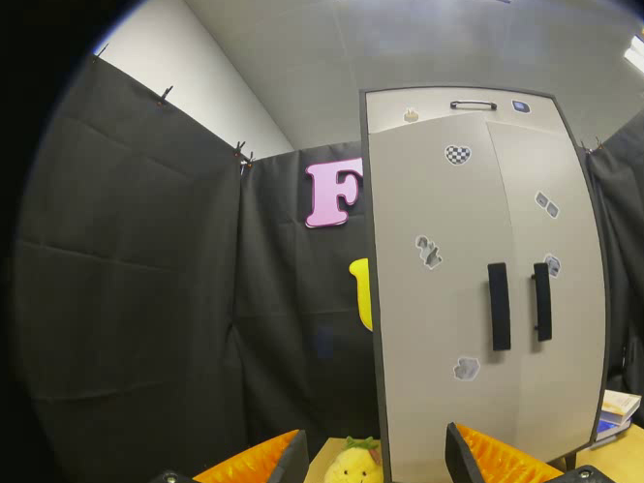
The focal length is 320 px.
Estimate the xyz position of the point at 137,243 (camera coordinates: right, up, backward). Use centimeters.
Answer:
(-67.4, 2.0, -97.7)

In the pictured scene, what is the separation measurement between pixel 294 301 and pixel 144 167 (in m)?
0.887

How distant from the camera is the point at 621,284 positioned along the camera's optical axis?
905mm

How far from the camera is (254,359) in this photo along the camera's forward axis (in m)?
1.226

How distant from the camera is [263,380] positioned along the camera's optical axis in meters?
1.186

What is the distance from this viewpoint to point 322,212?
1.364m

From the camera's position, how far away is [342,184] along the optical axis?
1388 millimetres

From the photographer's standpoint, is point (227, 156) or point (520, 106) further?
point (227, 156)

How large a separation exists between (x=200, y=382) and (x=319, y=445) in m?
0.582

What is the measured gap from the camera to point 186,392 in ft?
3.169

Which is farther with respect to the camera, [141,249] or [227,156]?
[227,156]

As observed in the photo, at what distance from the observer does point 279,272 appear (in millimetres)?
1333

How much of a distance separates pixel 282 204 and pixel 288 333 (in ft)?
2.184

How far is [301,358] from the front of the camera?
116.5cm

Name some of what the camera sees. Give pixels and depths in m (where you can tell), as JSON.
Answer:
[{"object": "yellow plush toy", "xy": [355, 479], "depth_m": 0.543}, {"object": "grey shoe cabinet", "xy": [481, 290]}]

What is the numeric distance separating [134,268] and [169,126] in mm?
726

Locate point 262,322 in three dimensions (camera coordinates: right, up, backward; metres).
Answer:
(-0.262, -0.384, -1.264)
